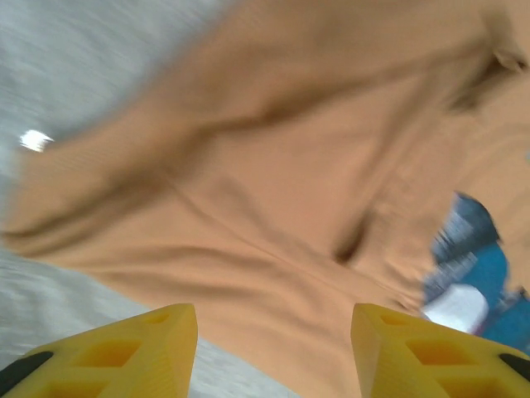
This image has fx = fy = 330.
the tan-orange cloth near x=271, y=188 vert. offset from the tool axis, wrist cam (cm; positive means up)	0.5
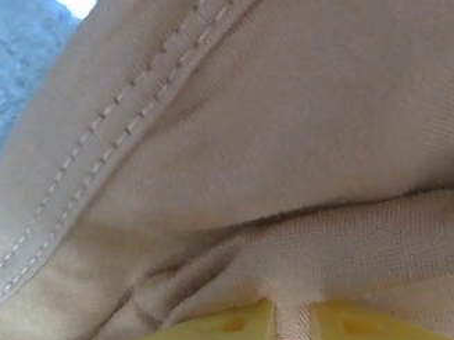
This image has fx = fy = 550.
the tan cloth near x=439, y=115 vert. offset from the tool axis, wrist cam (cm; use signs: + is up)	4.2
